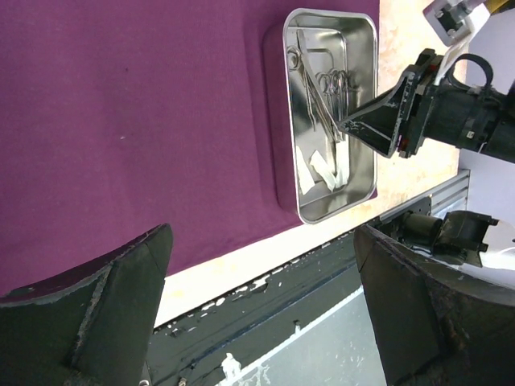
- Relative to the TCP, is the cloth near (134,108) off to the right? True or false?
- False
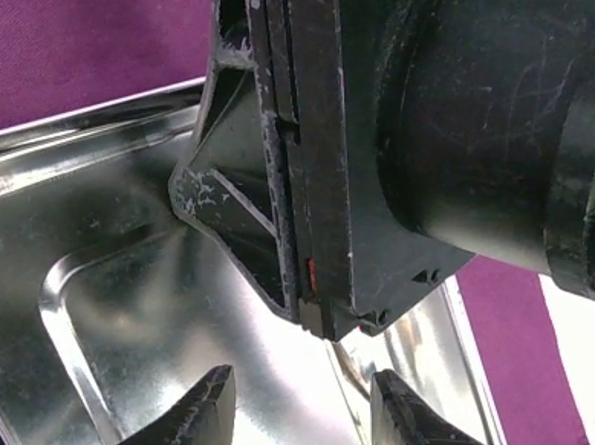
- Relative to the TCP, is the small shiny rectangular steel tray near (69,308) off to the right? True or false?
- False
